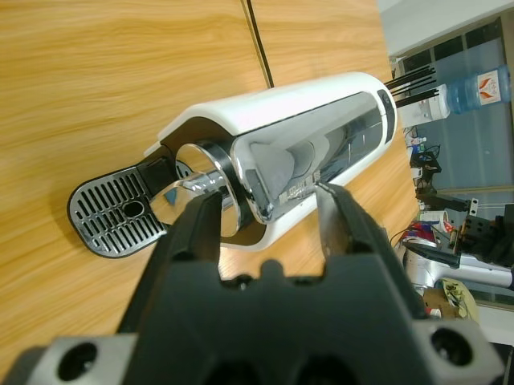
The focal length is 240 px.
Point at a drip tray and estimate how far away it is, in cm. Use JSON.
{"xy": [113, 218], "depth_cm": 24.3}
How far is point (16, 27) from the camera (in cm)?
21.0
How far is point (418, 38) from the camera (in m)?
1.68
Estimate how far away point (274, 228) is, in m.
0.14
